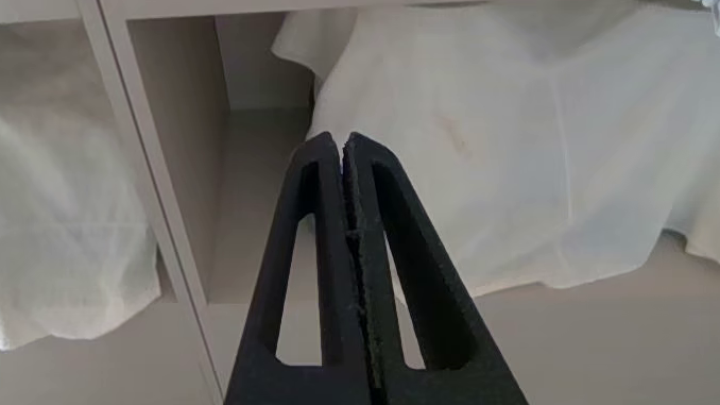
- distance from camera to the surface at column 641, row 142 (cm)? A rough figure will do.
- Looks like 72 cm.
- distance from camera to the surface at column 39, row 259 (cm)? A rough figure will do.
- Looks like 77 cm.
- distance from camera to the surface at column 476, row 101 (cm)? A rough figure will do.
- Looks like 70 cm.
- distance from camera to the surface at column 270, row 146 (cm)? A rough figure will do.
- Looks like 95 cm.
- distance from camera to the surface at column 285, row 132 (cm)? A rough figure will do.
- Looks like 96 cm.
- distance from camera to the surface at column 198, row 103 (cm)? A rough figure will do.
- Looks like 76 cm.
